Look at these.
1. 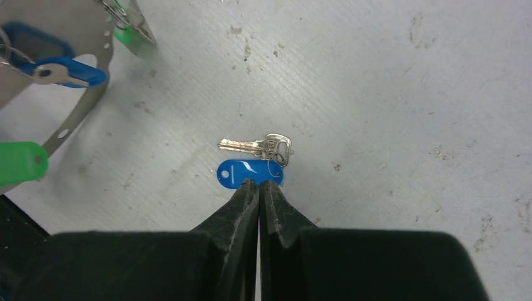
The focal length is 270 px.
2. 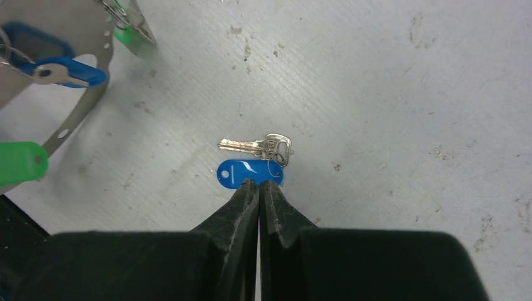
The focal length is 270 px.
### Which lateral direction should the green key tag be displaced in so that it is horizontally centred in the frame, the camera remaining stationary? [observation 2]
right

